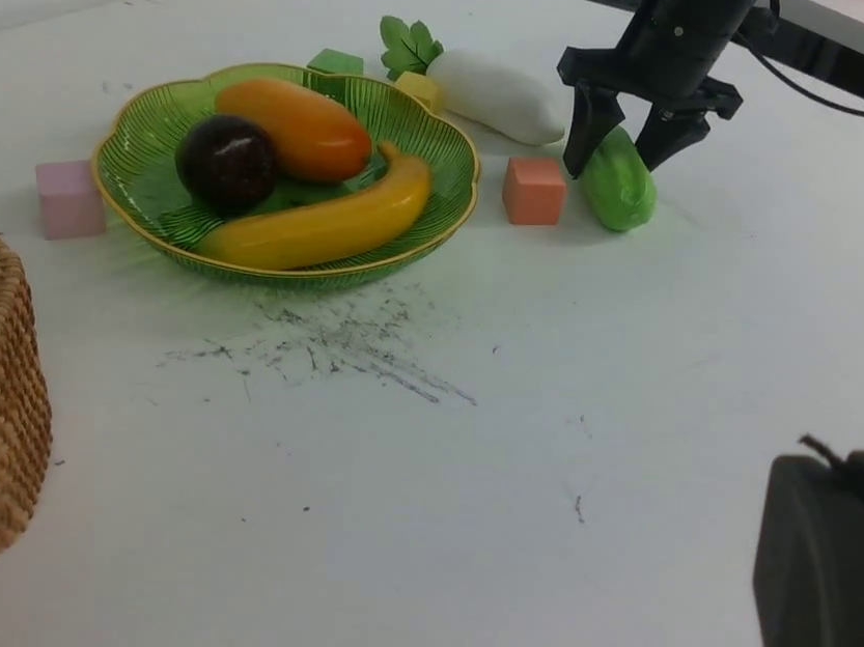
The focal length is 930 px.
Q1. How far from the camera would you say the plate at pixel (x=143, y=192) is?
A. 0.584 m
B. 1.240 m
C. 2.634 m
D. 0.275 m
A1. A

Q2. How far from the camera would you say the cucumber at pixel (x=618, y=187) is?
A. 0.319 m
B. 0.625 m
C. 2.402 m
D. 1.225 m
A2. B

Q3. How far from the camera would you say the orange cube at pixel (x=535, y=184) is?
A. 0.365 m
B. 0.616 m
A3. B

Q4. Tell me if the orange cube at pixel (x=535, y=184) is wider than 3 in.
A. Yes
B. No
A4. B

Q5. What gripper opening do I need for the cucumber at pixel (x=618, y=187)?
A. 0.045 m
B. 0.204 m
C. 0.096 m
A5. A

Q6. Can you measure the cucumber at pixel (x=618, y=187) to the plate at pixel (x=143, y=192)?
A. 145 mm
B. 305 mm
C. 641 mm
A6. B

